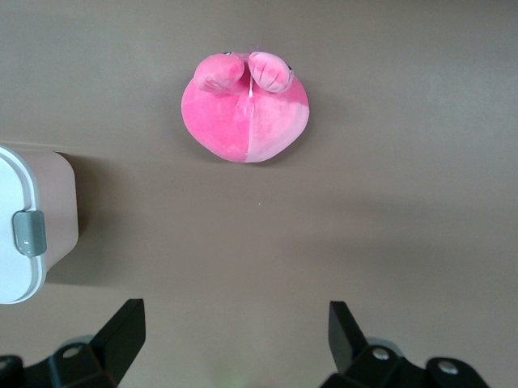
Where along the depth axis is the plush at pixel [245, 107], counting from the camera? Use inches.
Approximately 15.4 in.
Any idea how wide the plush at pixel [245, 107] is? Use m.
Close to 0.182 m.
